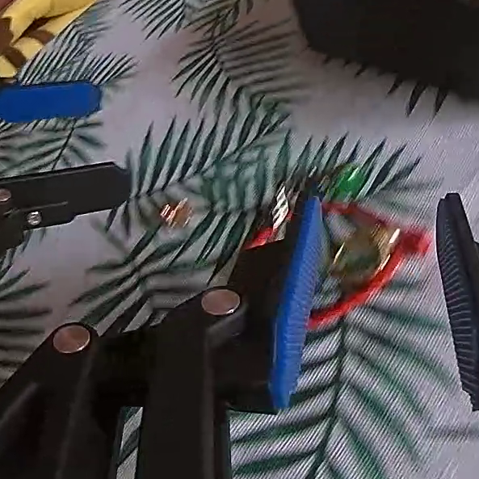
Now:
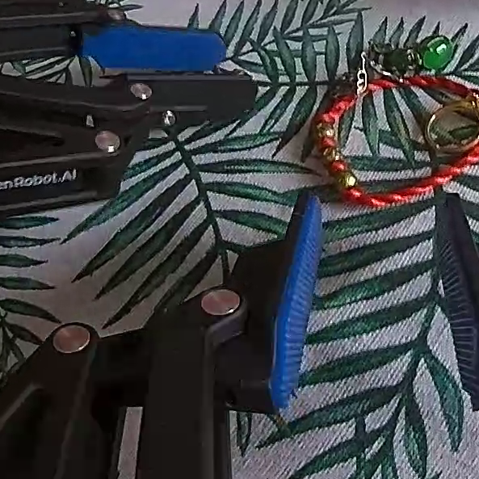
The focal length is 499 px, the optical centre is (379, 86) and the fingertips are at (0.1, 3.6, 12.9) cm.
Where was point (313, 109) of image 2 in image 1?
[243, 237]
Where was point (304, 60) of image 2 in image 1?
[237, 186]
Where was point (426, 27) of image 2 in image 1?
[346, 147]
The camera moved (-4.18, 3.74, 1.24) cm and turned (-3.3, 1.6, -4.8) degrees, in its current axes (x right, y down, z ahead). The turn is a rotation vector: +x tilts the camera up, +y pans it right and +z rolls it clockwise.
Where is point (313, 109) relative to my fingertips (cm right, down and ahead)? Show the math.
Same point in image 1: (243, 237)
Lens distortion: too large to triangulate
Depth by eye ≈ 18.2 cm
Right of the camera = (x - centre x) × depth / focal length = (313 - 379) × 18.2 / 499 = -2.4 cm
Down from the camera = (y - centre y) × depth / focal length = (109 - 86) × 18.2 / 499 = 0.8 cm
Offset = (right, down, depth) - fingertips = (-2.4, 0.8, 18.2) - (0.1, 3.6, 12.9) = (-2.5, -2.8, 5.3) cm
Would closing now pinch that exact spot? no
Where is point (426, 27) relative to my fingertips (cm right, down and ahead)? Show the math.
Same point in image 1: (346, 147)
Lens distortion: small
Without the rotation = (346, 147) rotated by (3.3, -1.6, 4.8) degrees = (328, 115)
Disparity in x = 328 - 426 = -98 px
Pixels from centre = 328 - 379 = -51 px
Depth = (focal length × move right - pixels from centre × move ahead) / disparity = (499 × (-4.18) - (-51) × 1.24) / (-98) = (-2085.82 - (-63.24)) / (-98) = -2022.58 / (-98) = 20.6 cm
Right of the camera = (x - centre x) × depth / focal length = (426 - 379) × 20.6 / 499 = 1.9 cm
Down from the camera = (y - centre y) × depth / focal length = (27 - 86) × 20.6 / 499 = -2.4 cm
Offset = (right, down, depth) - fingertips = (1.9, -2.4, 20.6) - (0.1, 3.6, 12.9) = (1.8, -6.0, 7.7) cm
Would closing now pinch that exact spot? no
